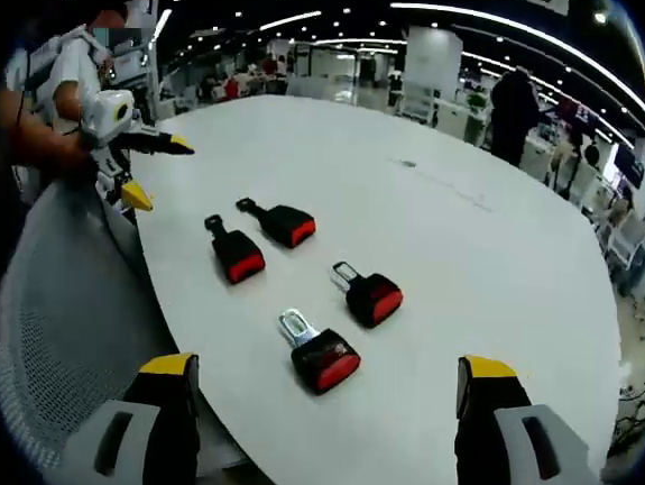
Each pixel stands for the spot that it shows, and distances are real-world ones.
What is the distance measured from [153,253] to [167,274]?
0.080 m

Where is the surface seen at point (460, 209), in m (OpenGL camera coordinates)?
(0.339, 0.081, -0.511)

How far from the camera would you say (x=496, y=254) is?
0.376m

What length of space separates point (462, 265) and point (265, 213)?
1.158 feet

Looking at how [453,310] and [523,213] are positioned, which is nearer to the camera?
[453,310]

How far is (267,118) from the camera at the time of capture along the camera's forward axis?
1331 mm

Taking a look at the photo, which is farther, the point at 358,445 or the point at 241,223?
the point at 241,223

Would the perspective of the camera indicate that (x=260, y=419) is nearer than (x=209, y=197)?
Yes

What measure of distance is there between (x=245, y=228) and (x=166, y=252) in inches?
6.08

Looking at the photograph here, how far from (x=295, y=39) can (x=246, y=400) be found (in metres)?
6.186

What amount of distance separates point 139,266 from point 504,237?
74.5 centimetres

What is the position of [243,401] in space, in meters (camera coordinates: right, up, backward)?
(-0.077, -0.156, -0.187)

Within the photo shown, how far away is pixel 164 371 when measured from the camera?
82 millimetres

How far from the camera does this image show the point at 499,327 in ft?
0.823

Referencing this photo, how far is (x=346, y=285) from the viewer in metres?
0.316

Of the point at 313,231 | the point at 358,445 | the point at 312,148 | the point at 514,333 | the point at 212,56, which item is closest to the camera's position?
the point at 358,445

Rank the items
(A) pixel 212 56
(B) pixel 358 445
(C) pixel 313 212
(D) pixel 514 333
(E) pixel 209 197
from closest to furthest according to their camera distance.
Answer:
(B) pixel 358 445 < (D) pixel 514 333 < (C) pixel 313 212 < (E) pixel 209 197 < (A) pixel 212 56

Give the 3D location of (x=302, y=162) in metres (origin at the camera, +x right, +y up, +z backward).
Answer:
(-0.062, 0.249, -0.707)

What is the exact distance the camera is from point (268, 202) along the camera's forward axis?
495 mm

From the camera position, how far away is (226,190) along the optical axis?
21.62 inches

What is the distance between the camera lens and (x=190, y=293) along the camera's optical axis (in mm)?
291

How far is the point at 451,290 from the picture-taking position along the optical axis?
1.010 feet

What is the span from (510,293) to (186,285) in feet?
1.677
